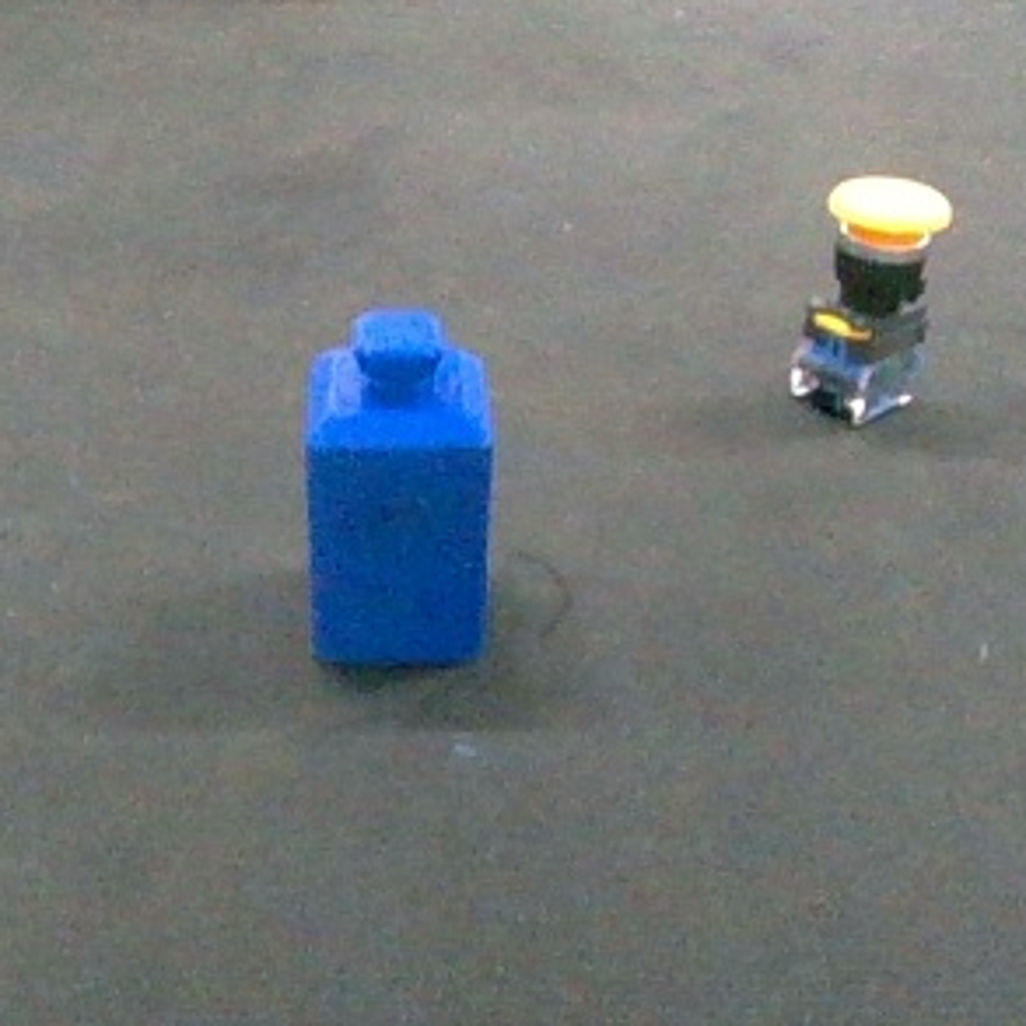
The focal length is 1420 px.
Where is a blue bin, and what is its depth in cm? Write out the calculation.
Location: (397, 400)
Edge pixels: (399, 313), (399, 663)
Size in the image = 663 - 313 = 350 px
True size ≈ 9.4 cm
Depth = focal length * true size / size in the image = 1420 * 9.4 / 350 = 38.1 cm
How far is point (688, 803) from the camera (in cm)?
34.1
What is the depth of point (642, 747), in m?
0.36
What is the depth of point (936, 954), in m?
0.31
